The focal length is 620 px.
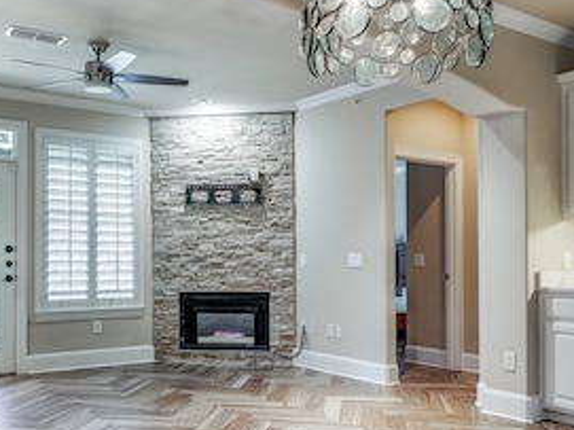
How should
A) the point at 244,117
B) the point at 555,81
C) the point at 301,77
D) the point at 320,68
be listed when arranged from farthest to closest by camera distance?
1. the point at 244,117
2. the point at 301,77
3. the point at 555,81
4. the point at 320,68

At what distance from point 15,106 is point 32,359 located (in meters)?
2.47

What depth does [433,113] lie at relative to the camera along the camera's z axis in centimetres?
624

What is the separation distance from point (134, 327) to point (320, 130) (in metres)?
2.86

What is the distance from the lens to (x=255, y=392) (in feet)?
16.8

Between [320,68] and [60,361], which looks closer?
[320,68]

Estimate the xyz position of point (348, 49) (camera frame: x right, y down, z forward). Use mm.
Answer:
(208, -569, 2212)

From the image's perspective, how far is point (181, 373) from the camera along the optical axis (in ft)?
19.3

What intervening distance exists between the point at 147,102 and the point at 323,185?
198cm

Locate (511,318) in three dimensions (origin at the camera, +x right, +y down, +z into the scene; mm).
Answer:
(1604, 756, 4512)

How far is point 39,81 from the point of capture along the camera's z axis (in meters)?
5.68

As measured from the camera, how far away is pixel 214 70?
5366 mm

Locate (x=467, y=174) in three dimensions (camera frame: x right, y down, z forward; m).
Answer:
(1.83, -0.40, 6.50)

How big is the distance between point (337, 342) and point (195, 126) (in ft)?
8.99

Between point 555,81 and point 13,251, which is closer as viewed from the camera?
point 555,81

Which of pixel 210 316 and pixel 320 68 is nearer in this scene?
pixel 320 68

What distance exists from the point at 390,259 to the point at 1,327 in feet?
12.3

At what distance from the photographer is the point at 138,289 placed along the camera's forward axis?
21.7ft

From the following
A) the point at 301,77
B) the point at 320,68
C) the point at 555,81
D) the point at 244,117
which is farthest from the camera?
the point at 244,117

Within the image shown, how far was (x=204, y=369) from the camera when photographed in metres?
6.12

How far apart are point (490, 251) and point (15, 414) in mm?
3691

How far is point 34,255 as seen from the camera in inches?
236

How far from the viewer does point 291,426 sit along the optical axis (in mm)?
4119
